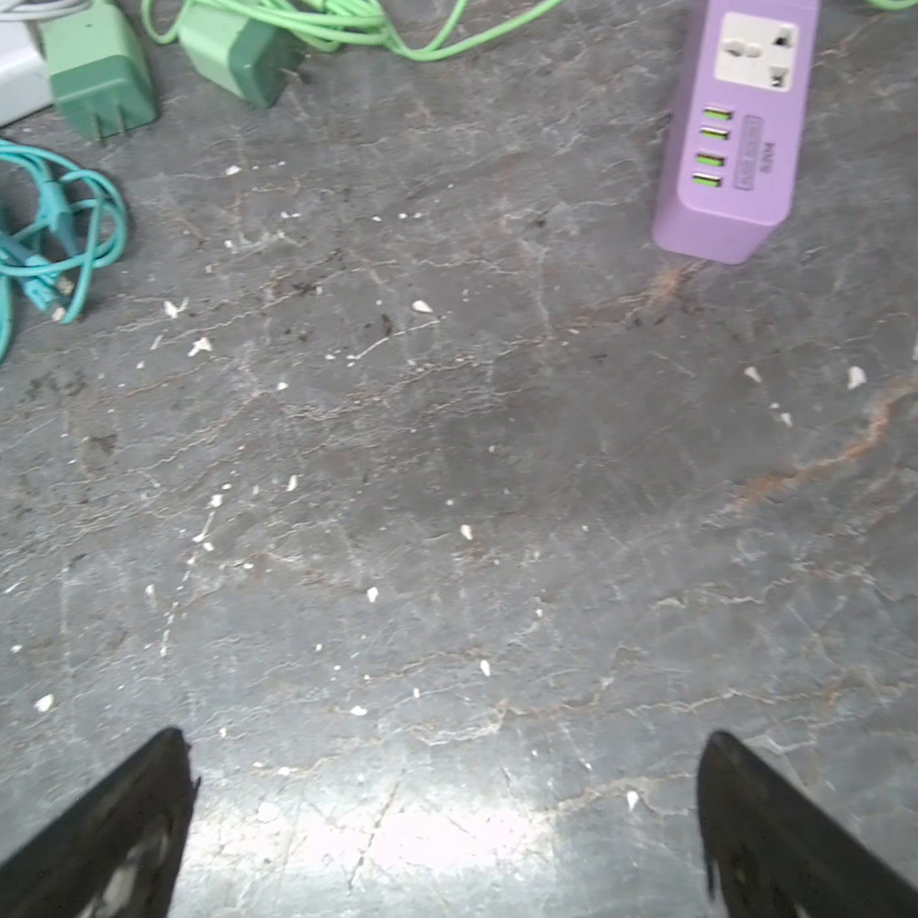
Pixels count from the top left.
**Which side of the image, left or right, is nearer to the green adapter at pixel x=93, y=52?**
left

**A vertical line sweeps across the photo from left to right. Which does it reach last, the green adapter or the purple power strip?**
the purple power strip

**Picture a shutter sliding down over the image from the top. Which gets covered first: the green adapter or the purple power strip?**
the green adapter

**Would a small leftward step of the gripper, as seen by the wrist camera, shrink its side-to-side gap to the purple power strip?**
no

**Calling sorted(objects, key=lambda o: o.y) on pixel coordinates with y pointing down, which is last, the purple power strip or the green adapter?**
the purple power strip

